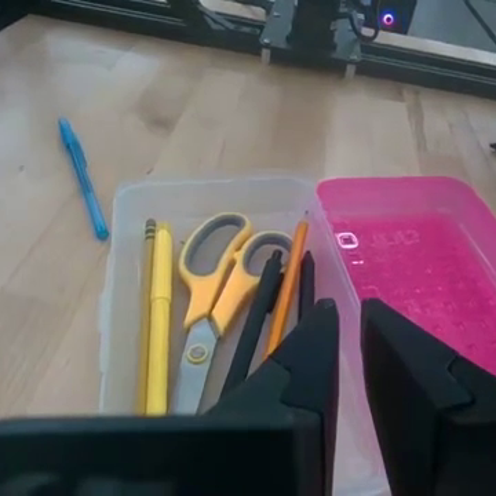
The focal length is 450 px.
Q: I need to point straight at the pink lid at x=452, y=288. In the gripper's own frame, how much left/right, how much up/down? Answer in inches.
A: Right by 3.5 inches, down by 3.4 inches
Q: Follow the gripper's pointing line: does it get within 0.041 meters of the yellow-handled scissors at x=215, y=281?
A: No
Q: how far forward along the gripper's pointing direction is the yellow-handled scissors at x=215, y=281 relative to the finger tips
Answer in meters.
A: 0.155 meters
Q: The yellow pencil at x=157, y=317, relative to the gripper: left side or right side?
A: Left
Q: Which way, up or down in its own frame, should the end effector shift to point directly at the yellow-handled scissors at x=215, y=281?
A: Down
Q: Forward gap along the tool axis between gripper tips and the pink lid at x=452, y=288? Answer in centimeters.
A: 19.4 centimeters
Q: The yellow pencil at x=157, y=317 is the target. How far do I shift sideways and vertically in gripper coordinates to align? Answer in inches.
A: Left by 3.8 inches, down by 2.7 inches
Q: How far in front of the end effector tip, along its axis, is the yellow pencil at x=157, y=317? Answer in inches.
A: 4.8 inches
